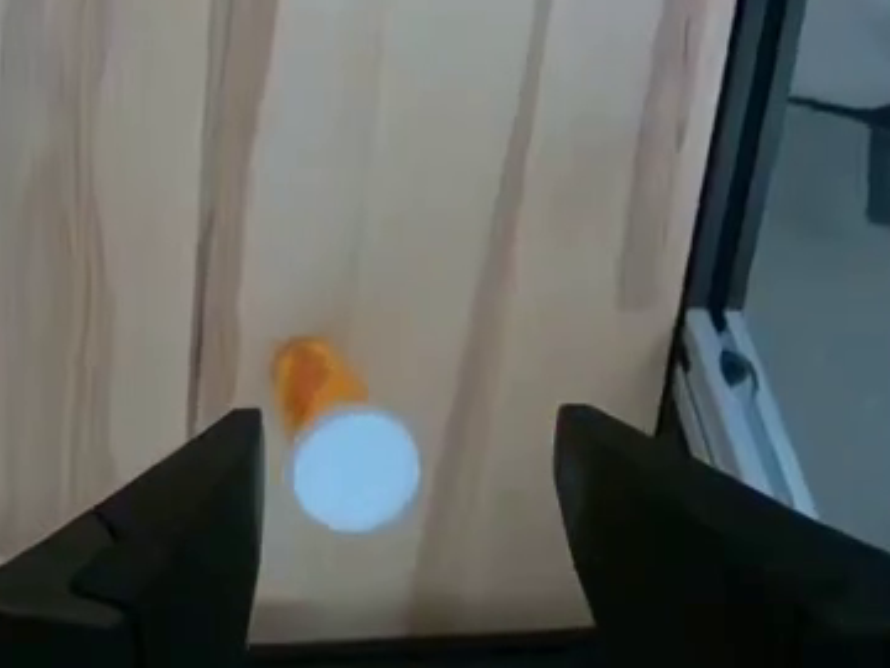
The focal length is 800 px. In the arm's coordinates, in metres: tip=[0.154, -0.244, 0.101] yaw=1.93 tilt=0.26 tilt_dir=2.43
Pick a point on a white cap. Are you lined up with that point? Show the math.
White cap: pixel (354, 468)
Going straight down, the gripper lands at: (280, 283)
Offset right in the image ~ 0.006 m
Offset up in the image ~ -0.028 m
Image right, in the arm's axes = (cos(yaw), sin(yaw)) = (cos(1.93), sin(1.93)) = (-0.352, 0.936)
Image up, in the arm's axes = (-sin(yaw), cos(yaw)) = (-0.936, -0.352)
Move = offset right * image right + offset up * image up = 0.006 * (-0.352, 0.936) + (-0.028) * (-0.936, -0.352) = (0.024, 0.015) m
New position = tip + move = (0.154, -0.244) + (0.024, 0.015) = (0.178, -0.229) m
Length of the move = sqrt(0.024**2 + 0.015**2) = 0.028 m
Lined up (within 0.02 m)? 0.028 >= 0.02, so no
